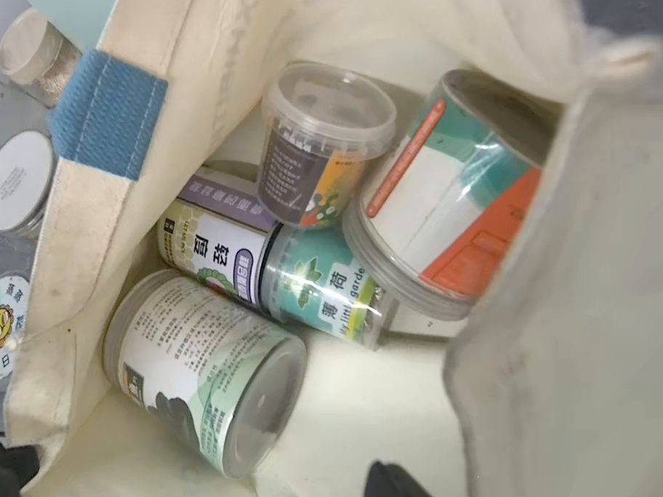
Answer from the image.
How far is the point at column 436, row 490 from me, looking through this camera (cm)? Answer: about 28.7 cm
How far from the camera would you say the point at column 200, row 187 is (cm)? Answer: about 30.3 cm
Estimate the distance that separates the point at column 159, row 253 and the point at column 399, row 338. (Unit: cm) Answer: about 15.6 cm
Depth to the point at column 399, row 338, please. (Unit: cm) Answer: about 30.6 cm
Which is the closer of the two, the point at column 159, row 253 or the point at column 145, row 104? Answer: the point at column 145, row 104
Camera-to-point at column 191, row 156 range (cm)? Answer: about 23.4 cm
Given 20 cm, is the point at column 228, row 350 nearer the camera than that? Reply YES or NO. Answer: NO
